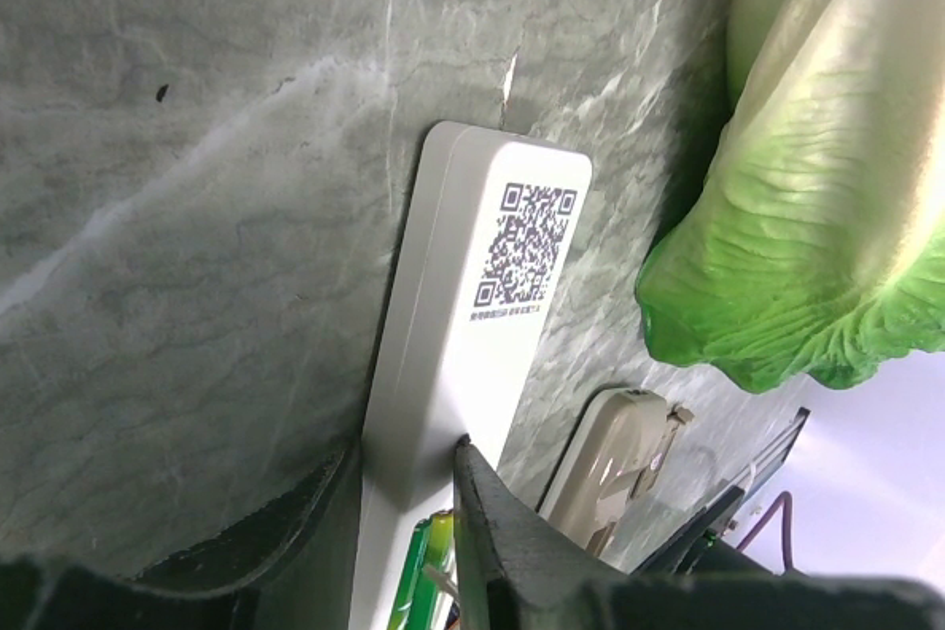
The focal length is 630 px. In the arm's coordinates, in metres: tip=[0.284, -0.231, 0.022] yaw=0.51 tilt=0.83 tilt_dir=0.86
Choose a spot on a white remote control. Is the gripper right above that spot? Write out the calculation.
White remote control: pixel (476, 353)
Going straight down, the gripper lands at: (409, 455)
Offset right in the image ≈ 0.013 m
Offset up in the image ≈ 0.026 m
Image right, in the arm's axes = (cos(yaw), sin(yaw)) = (cos(0.51), sin(0.51)) = (0.873, 0.488)
Image up, in the arm's axes = (-sin(yaw), cos(yaw)) = (-0.488, 0.873)
Move = offset right × image right + offset up × image up = 0.013 × (0.873, 0.488) + 0.026 × (-0.488, 0.873) = (-0.001, 0.029) m
Target = tip + move = (0.284, -0.231) + (-0.001, 0.029) = (0.283, -0.202) m
Distance to move = √((-0.001)² + 0.029²) = 0.029 m
Lined up (within 0.02 m)? 0.029 ≥ 0.02, so no
